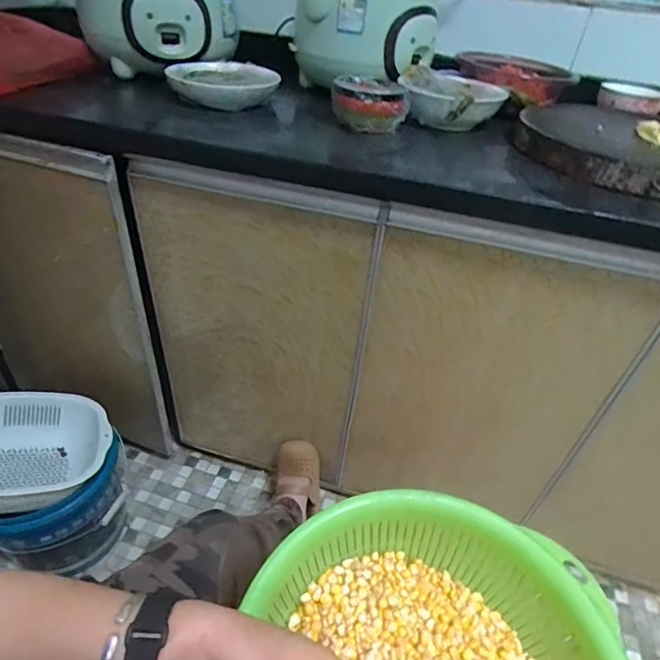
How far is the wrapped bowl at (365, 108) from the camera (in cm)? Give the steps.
Edge pixels: (331, 103), (409, 103)
Actual size ≈ 12.0 cm
Apparent size = 409 - 331 = 78 px
Focal length ≈ 460 px
Distance from the camera = focal length × actual size / apparent size = 460 × 12.0 / 78 = 70.8 cm
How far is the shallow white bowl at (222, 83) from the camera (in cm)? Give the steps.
Edge pixels: (167, 81), (281, 81)
Actual size ≈ 19.9 cm
Apparent size = 281 - 167 = 114 px
Distance from the camera = focal length × actual size / apparent size = 460 × 19.9 / 114 = 80.3 cm
